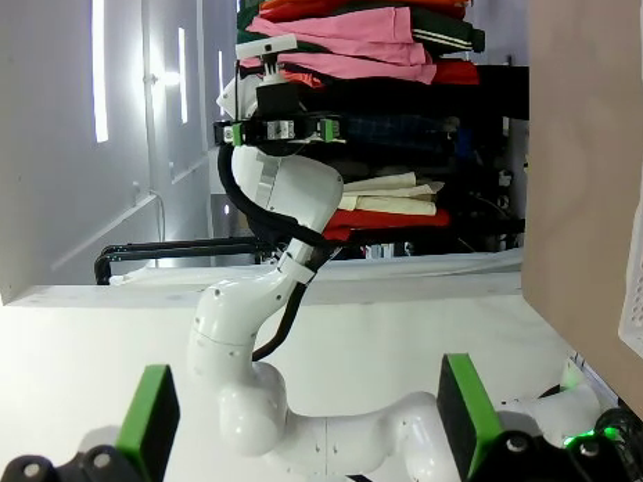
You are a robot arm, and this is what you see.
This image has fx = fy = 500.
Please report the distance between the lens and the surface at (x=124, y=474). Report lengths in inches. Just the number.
3.5
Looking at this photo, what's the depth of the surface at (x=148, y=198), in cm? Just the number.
390.6
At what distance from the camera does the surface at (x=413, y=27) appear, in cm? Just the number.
162.2
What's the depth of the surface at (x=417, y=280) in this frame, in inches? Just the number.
82.3
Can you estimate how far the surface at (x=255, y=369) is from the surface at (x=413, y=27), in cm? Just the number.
132.7
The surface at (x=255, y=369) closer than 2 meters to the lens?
Yes.
